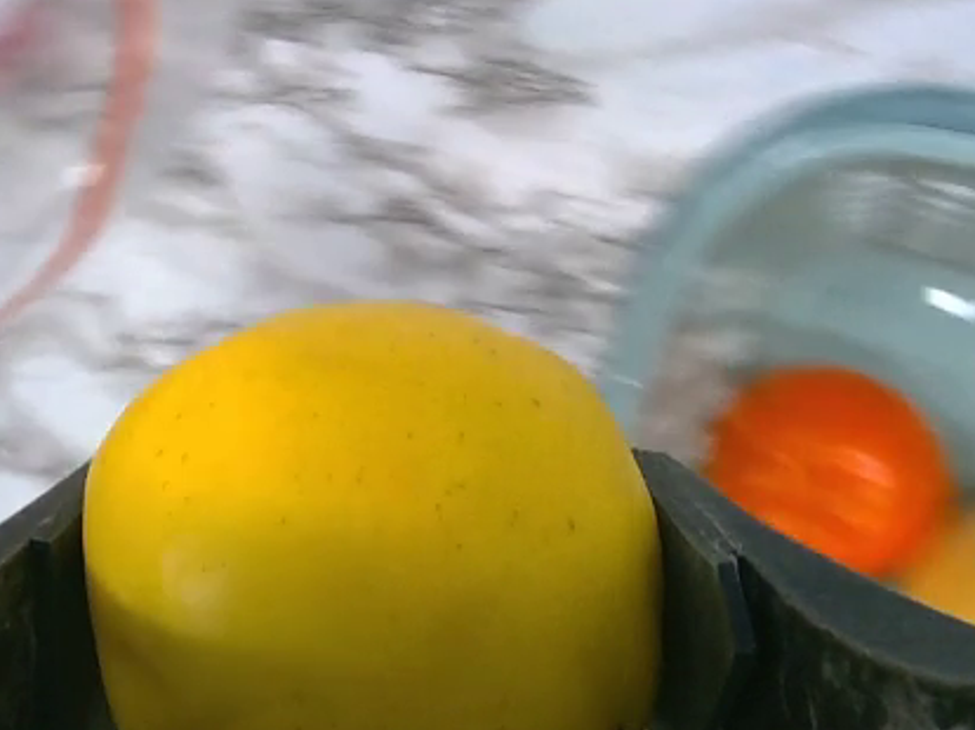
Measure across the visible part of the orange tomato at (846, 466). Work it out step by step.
Actual span ≈ 8.5 cm
Edge pixels: (734, 401), (941, 522)
Span in the image = √((941 - 734)² + (522 - 401)²) = 240 px
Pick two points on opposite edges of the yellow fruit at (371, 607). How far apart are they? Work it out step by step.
Actual span ≈ 6.4 cm
Edge pixels: (93, 607), (658, 607)
Span in the image = 658 - 93 = 565 px
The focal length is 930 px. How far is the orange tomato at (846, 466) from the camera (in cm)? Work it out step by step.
Depth = focal length · actual span / span in the image = 930 · 8.5 / 240 = 32.9 cm
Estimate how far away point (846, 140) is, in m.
0.217
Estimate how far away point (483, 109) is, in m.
0.439
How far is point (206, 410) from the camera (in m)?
0.101
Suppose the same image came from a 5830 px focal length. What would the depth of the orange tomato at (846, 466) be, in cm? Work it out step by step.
Depth = focal length · actual span / span in the image = 5830 · 8.5 / 240 = 206.5 cm
